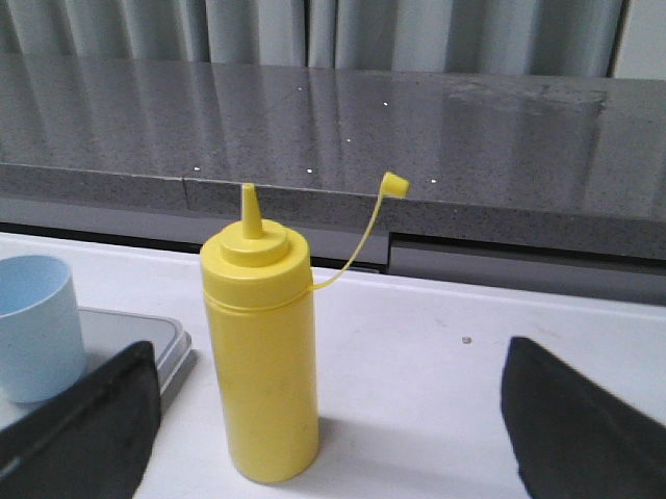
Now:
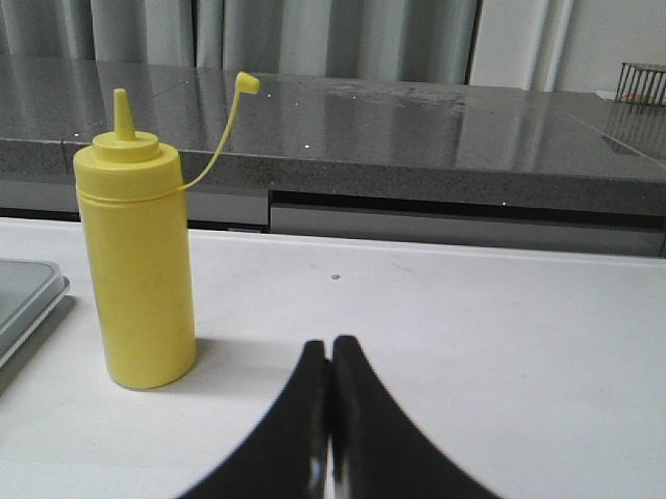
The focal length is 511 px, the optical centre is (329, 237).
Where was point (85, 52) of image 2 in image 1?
[201, 51]
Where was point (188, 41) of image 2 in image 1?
[301, 40]
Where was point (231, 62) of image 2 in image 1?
[344, 59]
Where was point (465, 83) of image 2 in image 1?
[610, 74]
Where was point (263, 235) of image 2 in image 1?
[382, 277]
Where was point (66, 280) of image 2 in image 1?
[188, 337]
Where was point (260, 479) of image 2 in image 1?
on the gripper
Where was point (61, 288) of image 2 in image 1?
[184, 348]
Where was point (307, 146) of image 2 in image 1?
[434, 180]
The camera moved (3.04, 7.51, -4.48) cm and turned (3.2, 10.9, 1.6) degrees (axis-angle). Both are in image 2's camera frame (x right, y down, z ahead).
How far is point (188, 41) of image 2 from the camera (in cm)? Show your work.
Same point in image 1: (301, 40)
Lens distortion: small
Corrected for the turn = (301, 40) rotated by (-3.2, -10.9, -1.6) degrees = (198, 69)
Shift in y = 69 - 41 = 28 px
Pixels from centre = 69 - 237 = -168 px
Depth = (focal length · move down - pixels from centre · move ahead) / shift = (511 · 7.51 - (-168) · (-4.48)) / 28 = (3837.61 - 752.64) / 28 = 3084.97 / 28 = 110.2 cm
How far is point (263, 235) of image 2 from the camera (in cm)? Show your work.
Same point in image 1: (382, 277)
Lens distortion: small
Corrected for the turn = (382, 277) rotated by (-3.2, -10.9, -1.6) degrees = (286, 306)
Shift in y = 306 - 235 = 71 px
Pixels from centre = 306 - 237 = 69 px
Depth = (focal length · move down - pixels from centre · move ahead) / shift = (511 · 7.51 - 69 · (-4.48)) / 71 = (3837.61 - (-309.12)) / 71 = 4146.73 / 71 = 58.4 cm
